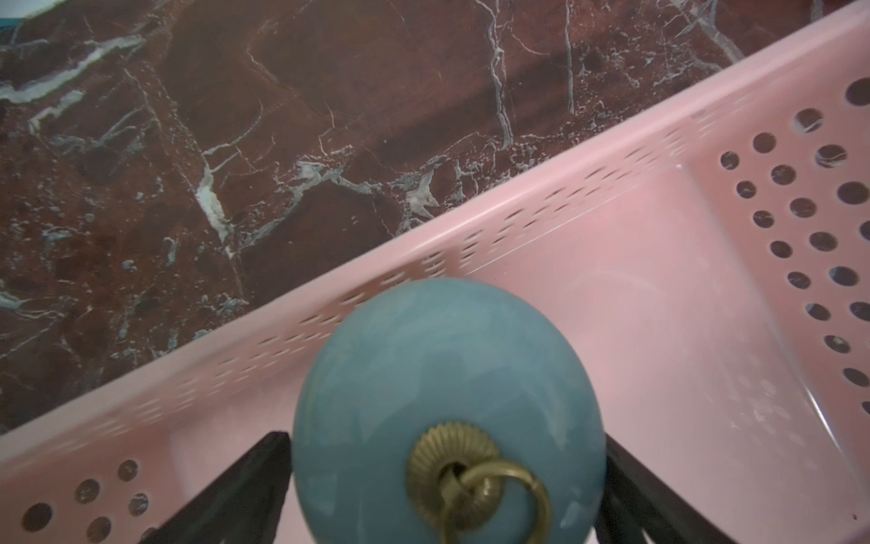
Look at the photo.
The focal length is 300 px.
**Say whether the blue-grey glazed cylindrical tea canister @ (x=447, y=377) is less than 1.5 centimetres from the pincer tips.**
No

